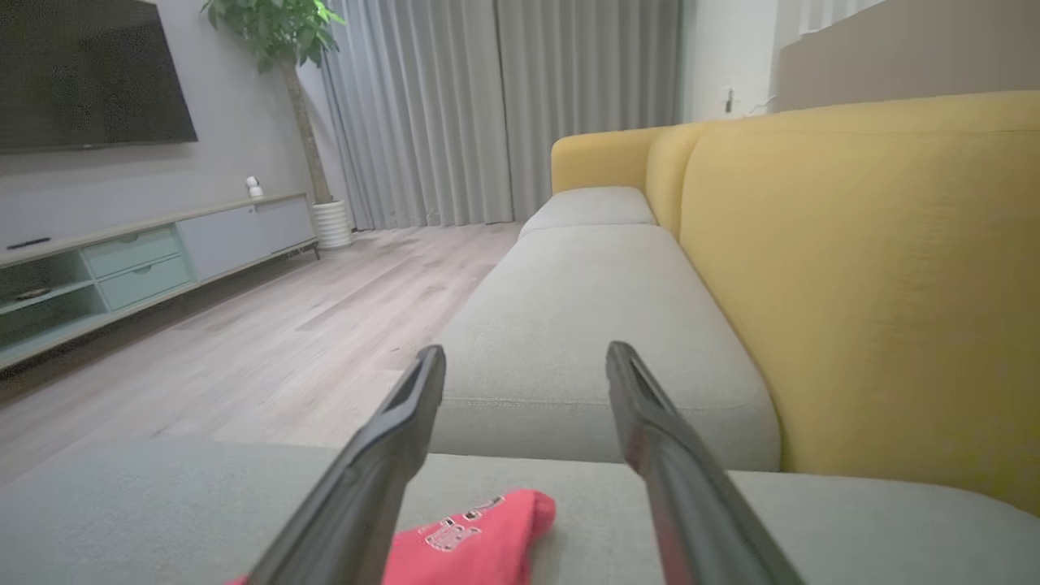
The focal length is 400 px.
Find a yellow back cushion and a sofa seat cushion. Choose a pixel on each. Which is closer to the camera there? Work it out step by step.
Yellow back cushion: pixel (861, 234), depth ≈ 40.2 cm
Sofa seat cushion: pixel (590, 285), depth ≈ 86.6 cm
Depths: 40.2 < 86.6
Closer: yellow back cushion
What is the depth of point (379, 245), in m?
3.314
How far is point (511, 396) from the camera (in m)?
0.573
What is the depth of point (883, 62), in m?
0.802
